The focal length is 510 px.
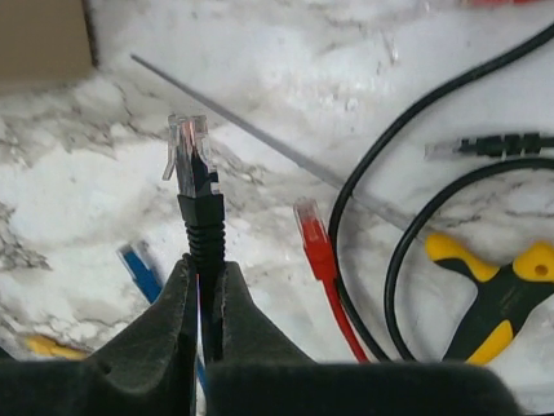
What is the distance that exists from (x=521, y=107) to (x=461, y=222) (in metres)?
0.057

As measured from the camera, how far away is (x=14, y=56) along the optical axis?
255 millimetres

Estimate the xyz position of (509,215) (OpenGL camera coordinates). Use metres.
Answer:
(0.105, -0.003, -0.237)

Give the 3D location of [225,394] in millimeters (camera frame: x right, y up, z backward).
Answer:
(-3, -12, -32)

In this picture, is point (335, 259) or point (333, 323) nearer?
point (335, 259)

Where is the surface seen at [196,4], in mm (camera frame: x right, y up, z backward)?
(-45, 114, -279)

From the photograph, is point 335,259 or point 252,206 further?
point 252,206

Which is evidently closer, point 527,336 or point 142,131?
point 527,336

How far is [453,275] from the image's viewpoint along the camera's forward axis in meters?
0.253

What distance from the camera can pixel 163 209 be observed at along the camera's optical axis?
0.323 metres

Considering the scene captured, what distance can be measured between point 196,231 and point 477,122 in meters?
0.156

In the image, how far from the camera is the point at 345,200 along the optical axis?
0.854 ft

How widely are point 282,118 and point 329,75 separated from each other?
0.034 meters

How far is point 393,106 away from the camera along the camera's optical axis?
247 mm

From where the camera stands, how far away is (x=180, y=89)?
0.297 m

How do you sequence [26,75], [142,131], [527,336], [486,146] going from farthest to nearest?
[142,131] → [26,75] → [527,336] → [486,146]

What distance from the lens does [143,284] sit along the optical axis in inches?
13.02

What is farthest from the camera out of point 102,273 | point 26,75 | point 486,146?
point 102,273

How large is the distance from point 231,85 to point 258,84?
0.67 inches

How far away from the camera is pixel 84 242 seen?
1.187 ft

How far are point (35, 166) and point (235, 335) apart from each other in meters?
0.334

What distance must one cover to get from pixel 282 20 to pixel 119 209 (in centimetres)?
16.8

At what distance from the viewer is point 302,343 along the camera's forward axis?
0.985ft
